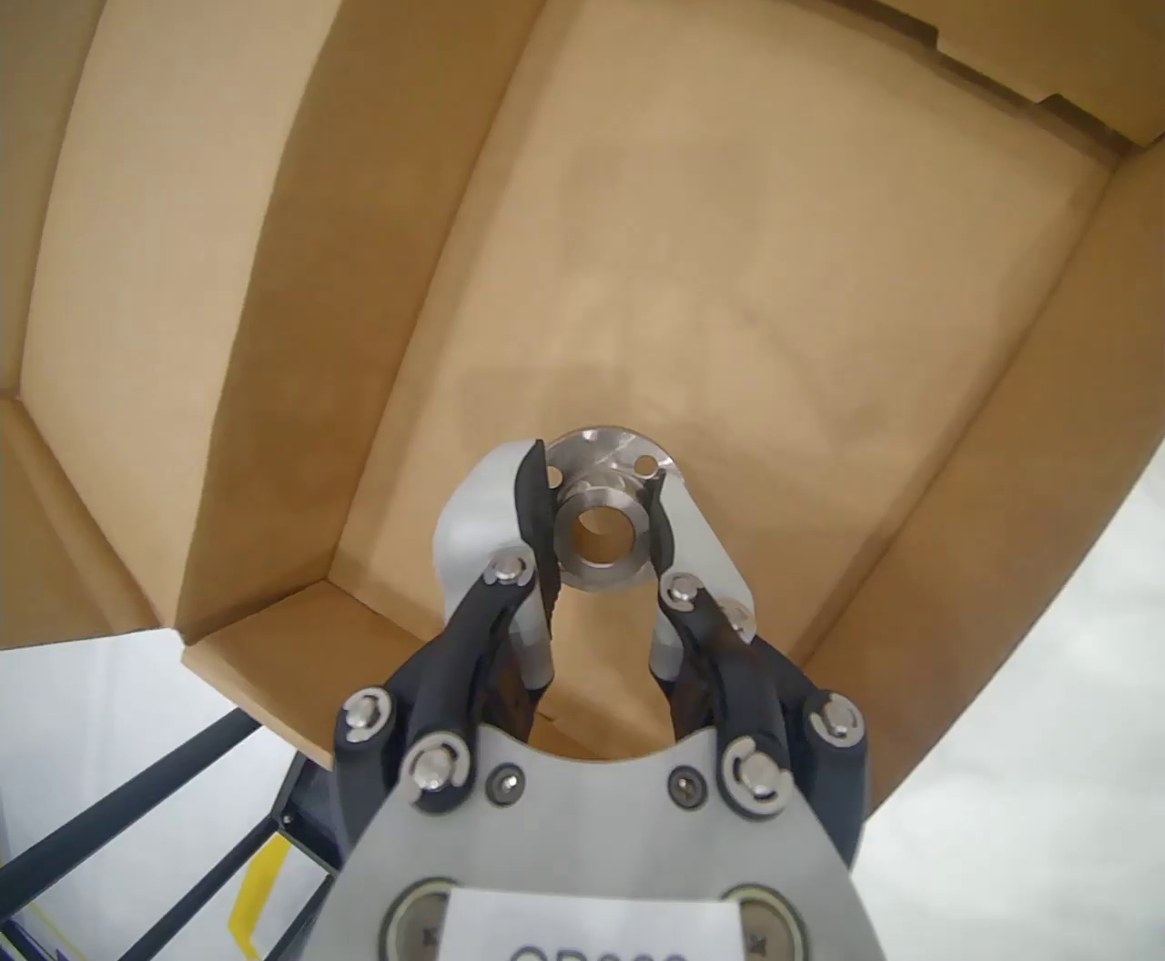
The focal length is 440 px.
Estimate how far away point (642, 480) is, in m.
0.135
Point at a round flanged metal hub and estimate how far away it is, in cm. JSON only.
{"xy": [601, 469], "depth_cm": 13.6}
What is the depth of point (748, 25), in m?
0.137
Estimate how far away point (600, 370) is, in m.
0.170
